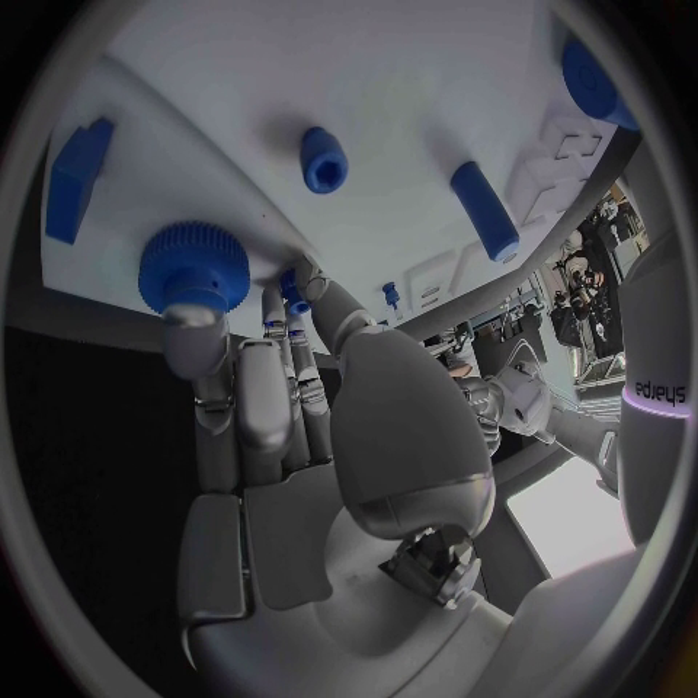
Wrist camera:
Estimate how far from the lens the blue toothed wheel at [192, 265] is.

70 mm

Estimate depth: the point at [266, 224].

84 mm

